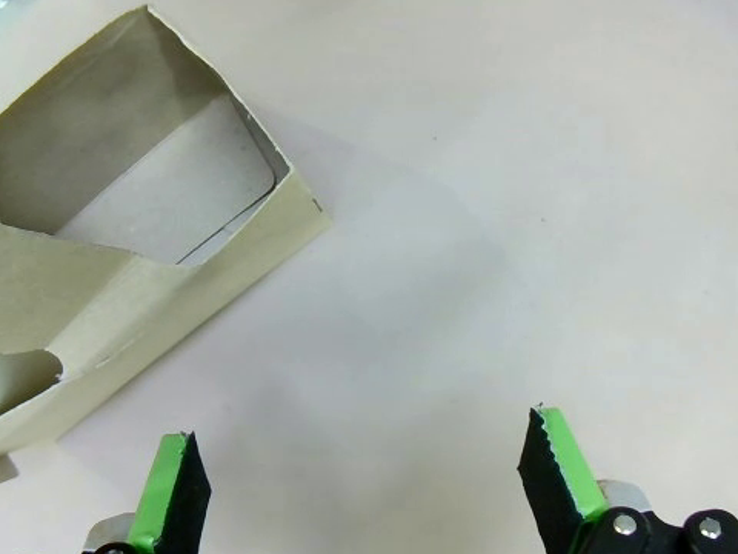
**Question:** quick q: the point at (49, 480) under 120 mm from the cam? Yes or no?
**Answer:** No.

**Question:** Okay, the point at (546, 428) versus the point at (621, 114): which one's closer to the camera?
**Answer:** point at (546, 428)

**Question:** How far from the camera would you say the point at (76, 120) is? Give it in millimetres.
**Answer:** 194

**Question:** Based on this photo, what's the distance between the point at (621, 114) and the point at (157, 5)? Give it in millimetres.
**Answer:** 240

